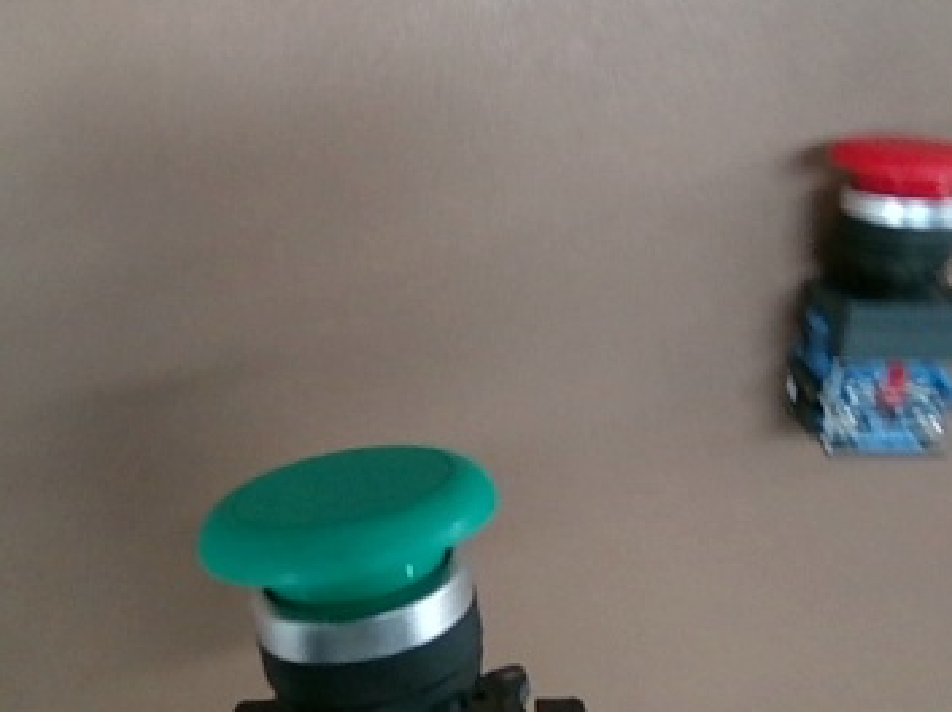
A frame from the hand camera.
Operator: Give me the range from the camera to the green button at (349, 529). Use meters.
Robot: That's 0.127 meters.
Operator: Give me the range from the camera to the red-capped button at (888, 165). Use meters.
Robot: That's 0.240 meters.
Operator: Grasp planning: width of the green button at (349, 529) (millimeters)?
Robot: Just about 36 millimeters.
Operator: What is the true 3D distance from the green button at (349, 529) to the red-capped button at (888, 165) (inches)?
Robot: Best guess: 6.8 inches.
